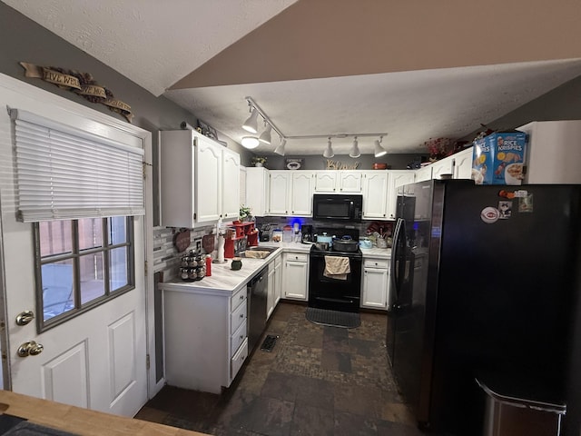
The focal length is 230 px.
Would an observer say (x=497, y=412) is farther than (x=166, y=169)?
No

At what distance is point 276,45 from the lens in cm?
146

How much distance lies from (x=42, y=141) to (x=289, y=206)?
295cm

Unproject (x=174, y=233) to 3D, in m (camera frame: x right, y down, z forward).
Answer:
(-1.03, 0.14, 2.01)

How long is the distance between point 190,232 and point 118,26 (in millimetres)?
1535

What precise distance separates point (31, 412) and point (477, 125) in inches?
138

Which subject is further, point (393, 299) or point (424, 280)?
point (393, 299)

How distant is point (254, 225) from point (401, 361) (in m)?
2.64

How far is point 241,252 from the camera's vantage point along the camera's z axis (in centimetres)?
304

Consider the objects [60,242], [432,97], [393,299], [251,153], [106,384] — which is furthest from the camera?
[251,153]

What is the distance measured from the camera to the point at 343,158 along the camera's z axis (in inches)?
150

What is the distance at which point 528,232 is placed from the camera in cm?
135

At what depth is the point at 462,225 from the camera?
141cm

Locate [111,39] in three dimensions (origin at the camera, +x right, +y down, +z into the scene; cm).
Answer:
(-98, -97, 123)

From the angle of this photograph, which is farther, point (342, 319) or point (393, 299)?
point (342, 319)

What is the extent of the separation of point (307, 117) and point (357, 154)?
852 mm

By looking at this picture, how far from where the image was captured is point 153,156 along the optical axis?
1762 millimetres

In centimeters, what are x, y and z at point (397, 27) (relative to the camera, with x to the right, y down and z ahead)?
(62, -111, 131)

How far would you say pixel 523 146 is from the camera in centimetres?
134

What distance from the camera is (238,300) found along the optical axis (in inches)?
75.8

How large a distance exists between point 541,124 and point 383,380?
2.22m

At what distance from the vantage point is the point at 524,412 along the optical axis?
4.12ft

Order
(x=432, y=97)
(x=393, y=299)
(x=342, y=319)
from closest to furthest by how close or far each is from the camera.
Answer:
(x=432, y=97) < (x=393, y=299) < (x=342, y=319)
